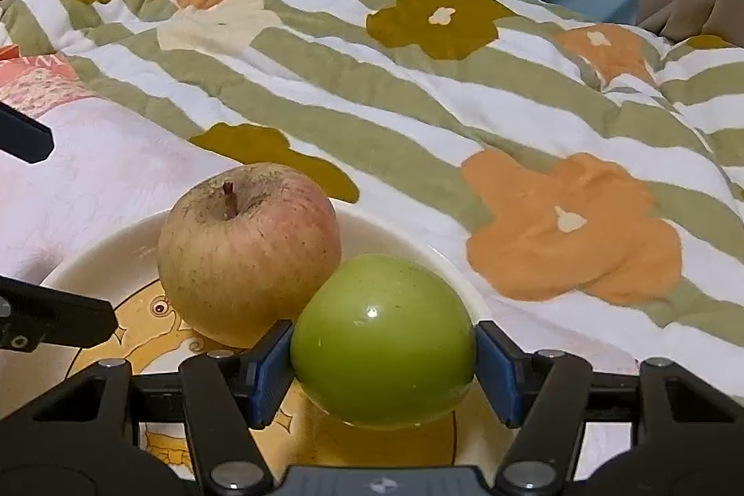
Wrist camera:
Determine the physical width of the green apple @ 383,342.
4.7 centimetres
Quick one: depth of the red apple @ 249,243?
15.9 centimetres
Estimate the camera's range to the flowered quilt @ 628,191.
54.8 centimetres
